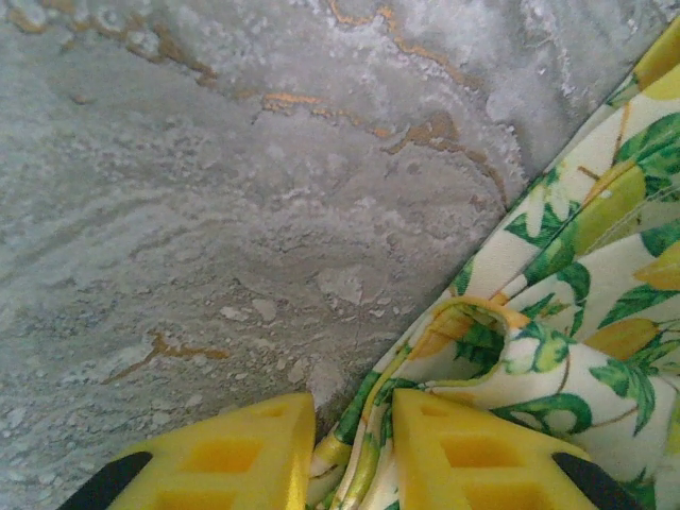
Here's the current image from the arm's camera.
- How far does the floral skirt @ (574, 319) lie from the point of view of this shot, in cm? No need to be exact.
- 9 centimeters
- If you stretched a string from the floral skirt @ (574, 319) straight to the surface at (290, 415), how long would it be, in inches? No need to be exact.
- 3 inches
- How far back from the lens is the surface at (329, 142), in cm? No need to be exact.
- 7 centimeters
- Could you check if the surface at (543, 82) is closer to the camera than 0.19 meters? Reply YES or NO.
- YES
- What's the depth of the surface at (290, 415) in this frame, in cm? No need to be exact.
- 8 centimeters
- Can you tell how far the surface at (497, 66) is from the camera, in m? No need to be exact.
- 0.08 meters
